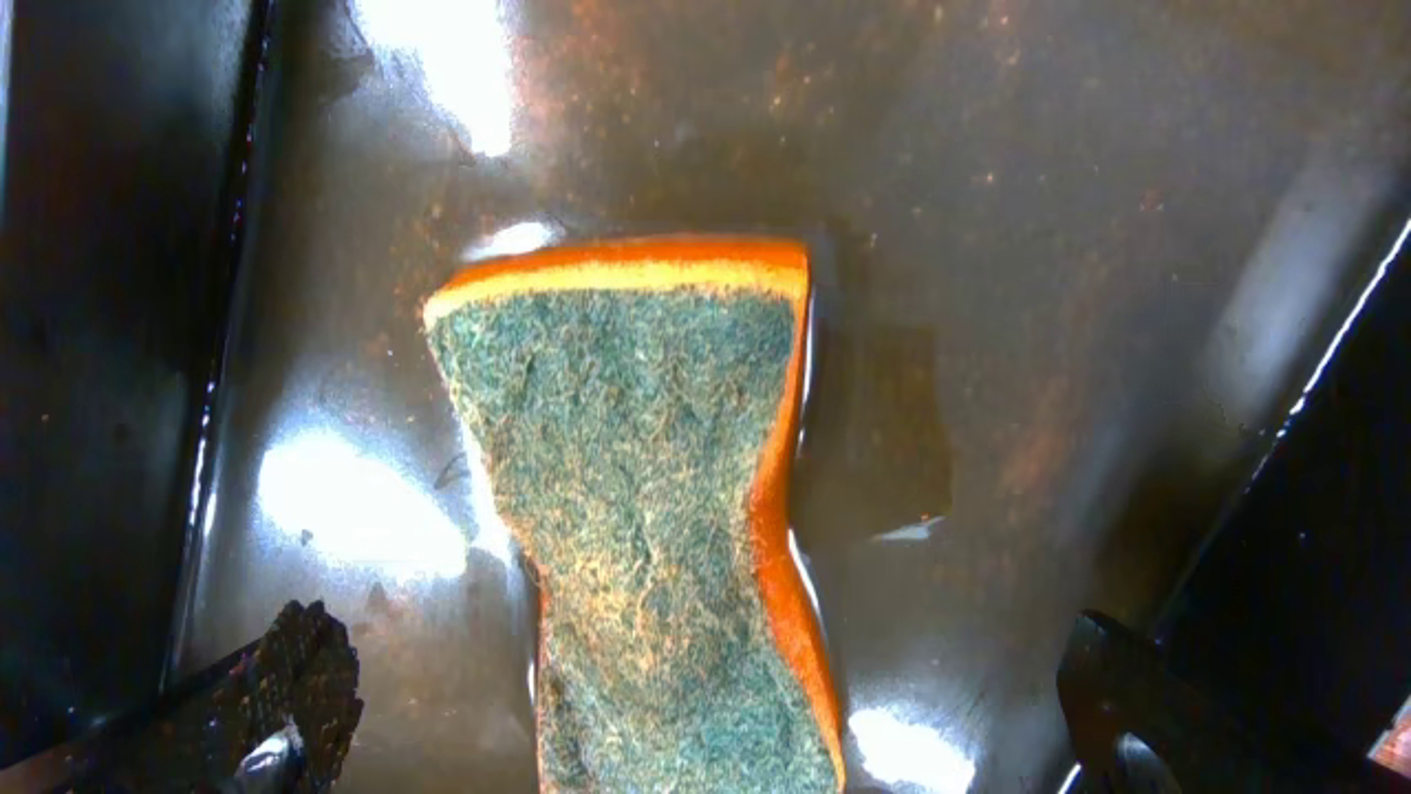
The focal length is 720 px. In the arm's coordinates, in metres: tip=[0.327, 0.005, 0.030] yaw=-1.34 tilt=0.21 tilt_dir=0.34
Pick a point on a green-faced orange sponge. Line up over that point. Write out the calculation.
Green-faced orange sponge: pixel (620, 345)
Going straight down, the gripper lands at: (708, 601)
Error right in the image ≈ -0.013 m
Error up in the image ≈ 0.038 m
Image right, in the arm's axes = (cos(yaw), sin(yaw)) = (cos(-1.34), sin(-1.34)) = (0.229, -0.973)
Image up, in the arm's axes = (-sin(yaw), cos(yaw)) = (0.973, 0.229)
Move = error right × image right + error up × image up = -0.013 × (0.229, -0.973) + 0.038 × (0.973, 0.229) = (0.034, 0.021) m
New position = tip + move = (0.327, 0.005) + (0.034, 0.021) = (0.361, 0.026) m
Distance to move = √(0.034² + 0.021²) = 0.040 m
Lined up before moving (within 0.02 m)? 0.040 ≥ 0.02, so no
